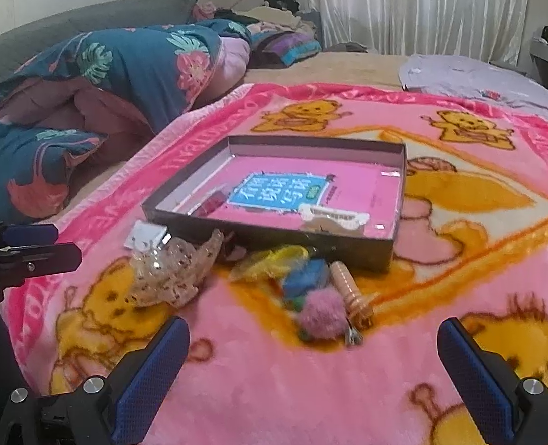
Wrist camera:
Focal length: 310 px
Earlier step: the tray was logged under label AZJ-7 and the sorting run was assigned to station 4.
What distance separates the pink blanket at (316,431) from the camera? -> 6.7 inches
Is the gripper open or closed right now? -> The gripper is open.
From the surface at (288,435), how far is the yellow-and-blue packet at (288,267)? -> 5.4 inches
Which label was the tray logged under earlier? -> Label AZJ-7
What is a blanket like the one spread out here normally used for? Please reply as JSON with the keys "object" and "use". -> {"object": "blanket", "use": "keeping people warm, usually on a bed"}
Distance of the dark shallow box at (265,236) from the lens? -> 11.8 inches
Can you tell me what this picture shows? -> A robot gripper's view of a dark-rimmed box with a pink interior and a few small items, including something pink and fluffy, on a pink and yellow blanket with cartoon bears.
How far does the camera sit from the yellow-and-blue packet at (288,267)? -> 10.2 inches
